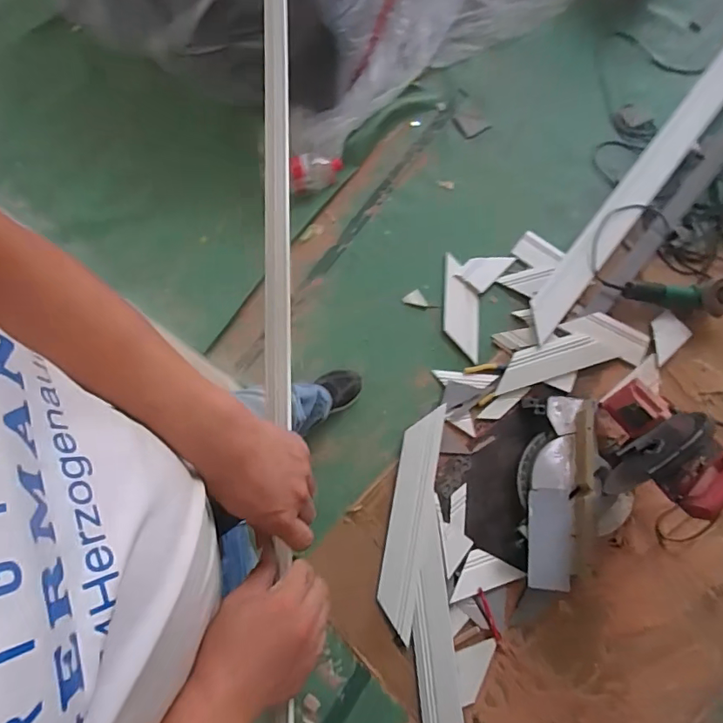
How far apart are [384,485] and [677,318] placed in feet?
3.181

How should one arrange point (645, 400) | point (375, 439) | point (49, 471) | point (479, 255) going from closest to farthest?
point (49, 471) → point (645, 400) → point (375, 439) → point (479, 255)

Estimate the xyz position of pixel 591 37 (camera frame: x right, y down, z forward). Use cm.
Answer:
(75.6, -106.6, 164.1)

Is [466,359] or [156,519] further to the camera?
[466,359]

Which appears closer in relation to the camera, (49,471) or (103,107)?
(49,471)

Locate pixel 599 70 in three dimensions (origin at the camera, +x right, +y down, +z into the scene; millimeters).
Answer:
(779, -948, 1627)

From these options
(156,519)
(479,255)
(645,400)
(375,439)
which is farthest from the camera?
(479,255)

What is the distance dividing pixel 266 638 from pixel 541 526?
0.999 m

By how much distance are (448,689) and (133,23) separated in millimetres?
2043

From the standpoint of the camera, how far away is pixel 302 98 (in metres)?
1.511

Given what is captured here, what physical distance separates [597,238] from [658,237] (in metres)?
0.190

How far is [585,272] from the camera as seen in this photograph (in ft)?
4.693

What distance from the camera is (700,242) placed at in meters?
1.476

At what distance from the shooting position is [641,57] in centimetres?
165.0

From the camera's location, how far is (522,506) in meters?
1.254

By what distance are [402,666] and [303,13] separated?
165.1 cm

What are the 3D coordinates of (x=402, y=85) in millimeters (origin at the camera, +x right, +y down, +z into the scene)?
(134, -885, 1606)

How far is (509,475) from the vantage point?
4.234ft

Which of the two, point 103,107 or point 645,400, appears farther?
point 103,107

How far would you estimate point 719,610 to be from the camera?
1.244m

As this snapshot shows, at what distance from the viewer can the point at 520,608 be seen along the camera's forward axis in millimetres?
1226

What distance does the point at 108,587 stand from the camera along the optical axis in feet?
0.847

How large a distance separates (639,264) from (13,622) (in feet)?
5.338
